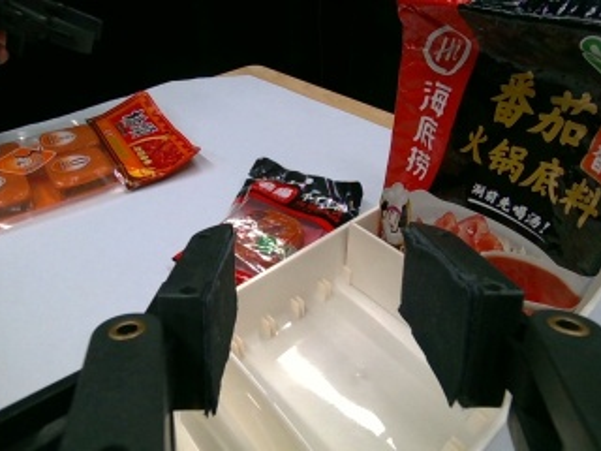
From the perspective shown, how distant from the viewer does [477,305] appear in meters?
0.071

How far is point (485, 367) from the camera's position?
0.074m

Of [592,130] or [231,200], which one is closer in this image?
[592,130]

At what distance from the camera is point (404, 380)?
0.821 feet

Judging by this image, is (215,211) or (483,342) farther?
(215,211)

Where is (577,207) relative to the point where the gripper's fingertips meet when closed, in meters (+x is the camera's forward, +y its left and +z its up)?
(0.062, -0.112, 0.014)

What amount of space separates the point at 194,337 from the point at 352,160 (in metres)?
0.403

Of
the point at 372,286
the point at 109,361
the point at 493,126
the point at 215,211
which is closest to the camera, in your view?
the point at 109,361

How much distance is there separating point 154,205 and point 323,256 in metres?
0.196

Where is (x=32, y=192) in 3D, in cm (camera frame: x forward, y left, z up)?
(38.5, 26.0, 3.2)

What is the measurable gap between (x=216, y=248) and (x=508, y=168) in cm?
16.4

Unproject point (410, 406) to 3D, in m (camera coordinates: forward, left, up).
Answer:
(0.237, -0.063, -0.104)

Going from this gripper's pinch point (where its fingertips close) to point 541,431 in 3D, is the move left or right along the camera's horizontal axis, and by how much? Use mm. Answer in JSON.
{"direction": "right", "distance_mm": 33}

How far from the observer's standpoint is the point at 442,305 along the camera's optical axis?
82 millimetres

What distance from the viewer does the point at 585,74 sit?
0.162m

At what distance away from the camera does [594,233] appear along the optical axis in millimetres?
169

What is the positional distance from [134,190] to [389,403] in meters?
0.313

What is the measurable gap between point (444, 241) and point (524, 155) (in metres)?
0.129

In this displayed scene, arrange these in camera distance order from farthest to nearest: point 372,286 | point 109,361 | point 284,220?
point 284,220
point 372,286
point 109,361

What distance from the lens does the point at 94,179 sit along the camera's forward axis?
1.322 feet

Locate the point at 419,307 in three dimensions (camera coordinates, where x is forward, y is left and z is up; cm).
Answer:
(9.2, -2.7, -1.8)

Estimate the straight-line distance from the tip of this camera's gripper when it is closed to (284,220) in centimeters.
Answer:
23.2

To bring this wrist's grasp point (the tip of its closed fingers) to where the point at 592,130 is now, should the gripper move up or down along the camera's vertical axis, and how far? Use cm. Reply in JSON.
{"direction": "up", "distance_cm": 4.4}

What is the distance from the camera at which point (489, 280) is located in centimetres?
7.4

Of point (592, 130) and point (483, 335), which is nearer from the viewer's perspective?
point (483, 335)

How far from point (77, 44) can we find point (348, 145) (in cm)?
31.5

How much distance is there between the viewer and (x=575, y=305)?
0.605 feet
